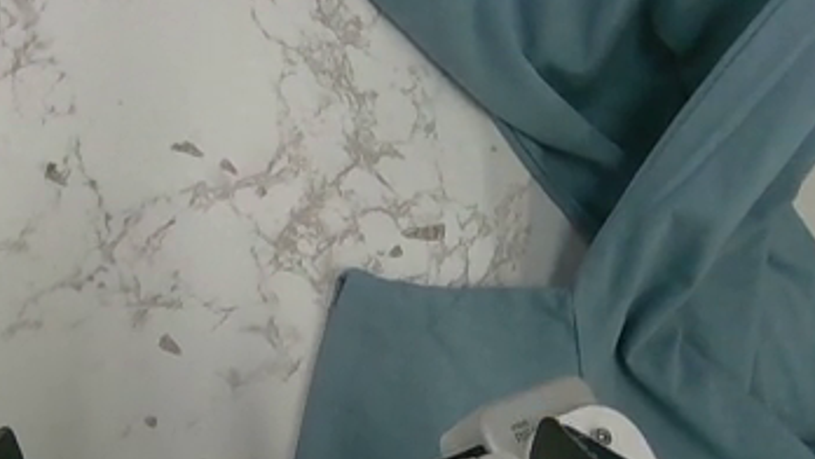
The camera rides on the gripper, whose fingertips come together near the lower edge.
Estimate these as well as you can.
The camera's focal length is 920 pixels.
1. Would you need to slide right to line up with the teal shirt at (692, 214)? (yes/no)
Yes
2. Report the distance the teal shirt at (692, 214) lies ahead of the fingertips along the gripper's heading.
245 mm
